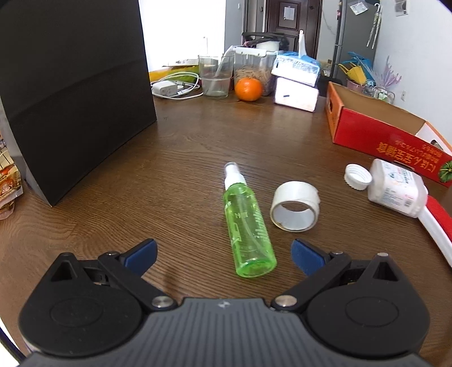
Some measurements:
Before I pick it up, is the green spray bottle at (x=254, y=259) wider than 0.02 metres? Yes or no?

yes

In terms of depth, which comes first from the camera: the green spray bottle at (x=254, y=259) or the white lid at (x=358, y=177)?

the green spray bottle

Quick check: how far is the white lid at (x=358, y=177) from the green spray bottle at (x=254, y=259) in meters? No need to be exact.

approx. 0.19 metres

